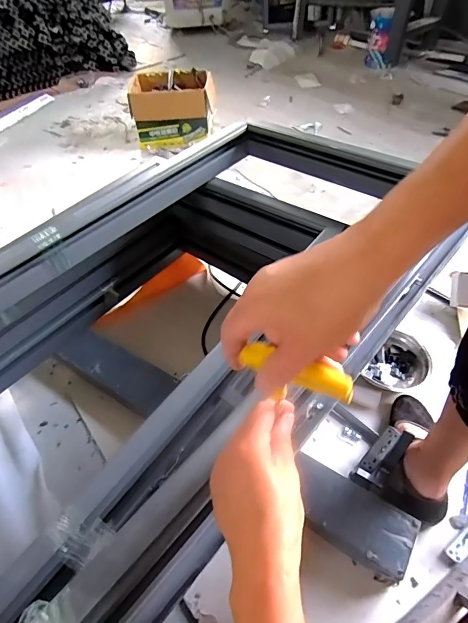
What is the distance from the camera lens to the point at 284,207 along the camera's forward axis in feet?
2.64

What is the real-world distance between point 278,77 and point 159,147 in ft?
3.72

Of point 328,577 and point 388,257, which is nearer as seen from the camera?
point 388,257

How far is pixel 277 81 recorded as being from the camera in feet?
7.85

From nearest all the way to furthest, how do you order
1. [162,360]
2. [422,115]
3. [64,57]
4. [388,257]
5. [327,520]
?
[388,257] → [327,520] → [162,360] → [422,115] → [64,57]

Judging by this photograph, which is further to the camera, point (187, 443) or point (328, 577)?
point (328, 577)

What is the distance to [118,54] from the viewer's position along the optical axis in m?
2.41

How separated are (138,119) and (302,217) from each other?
1.21 metres

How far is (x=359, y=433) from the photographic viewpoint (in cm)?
83.4

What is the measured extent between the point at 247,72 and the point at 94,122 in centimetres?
110.5

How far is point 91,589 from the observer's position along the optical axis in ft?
1.01

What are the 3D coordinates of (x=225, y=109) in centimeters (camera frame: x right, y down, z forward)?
(-4.3, -100.4, 192.4)

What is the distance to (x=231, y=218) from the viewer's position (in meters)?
0.92

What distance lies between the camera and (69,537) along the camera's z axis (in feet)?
1.34

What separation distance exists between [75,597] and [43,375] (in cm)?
76.3

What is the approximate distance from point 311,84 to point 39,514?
2394mm

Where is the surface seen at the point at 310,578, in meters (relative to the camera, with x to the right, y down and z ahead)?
(0.132, 0.460, 0.665)

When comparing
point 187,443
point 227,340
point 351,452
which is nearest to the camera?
point 227,340

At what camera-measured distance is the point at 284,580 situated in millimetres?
249

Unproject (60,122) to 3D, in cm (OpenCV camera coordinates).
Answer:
(-90.1, -98.4, 201.3)

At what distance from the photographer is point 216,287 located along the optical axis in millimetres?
1147

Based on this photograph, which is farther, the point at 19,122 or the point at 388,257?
the point at 19,122

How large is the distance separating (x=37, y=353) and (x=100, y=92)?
196.6 cm
